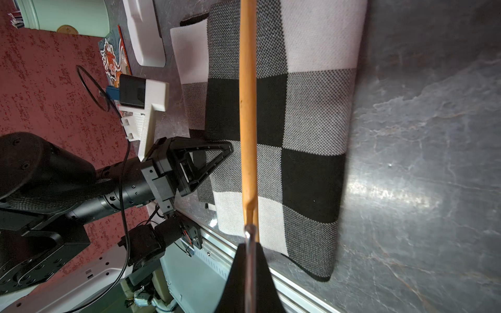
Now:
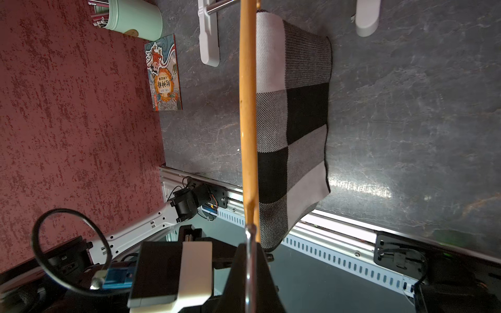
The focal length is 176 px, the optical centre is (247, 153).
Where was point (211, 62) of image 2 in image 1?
[149, 62]
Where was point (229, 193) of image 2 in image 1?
[202, 232]
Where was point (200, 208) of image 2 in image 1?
[178, 239]
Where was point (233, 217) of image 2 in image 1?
[209, 261]
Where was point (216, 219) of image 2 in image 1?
[194, 256]
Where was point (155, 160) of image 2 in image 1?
hidden
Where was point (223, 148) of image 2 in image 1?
hidden
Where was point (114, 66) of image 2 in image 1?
[65, 74]
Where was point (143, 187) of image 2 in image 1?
hidden
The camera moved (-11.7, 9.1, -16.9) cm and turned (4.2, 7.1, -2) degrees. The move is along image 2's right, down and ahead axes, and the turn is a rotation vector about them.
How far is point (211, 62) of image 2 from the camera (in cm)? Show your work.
In image 1: (149, 62)
Lens distortion: small, but non-square pixels can throw off triangulation
Depth ~ 48.7 cm
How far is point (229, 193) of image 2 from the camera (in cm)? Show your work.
In image 1: (202, 232)
Lens distortion: small
Without the rotation = (202, 232) rotated by (-4.2, -7.1, 2) degrees = (172, 250)
Shift in x = 172 - 229 = -57 px
Pixels from centre = 172 - 247 = -75 px
Depth = (focal length * move right - pixels from centre * move ahead) / shift = (176 * (-11.7) - (-75) * (-16.9)) / (-57) = (-2059.2 - 1267.5) / (-57) = -3326.7 / (-57) = 58.4 cm
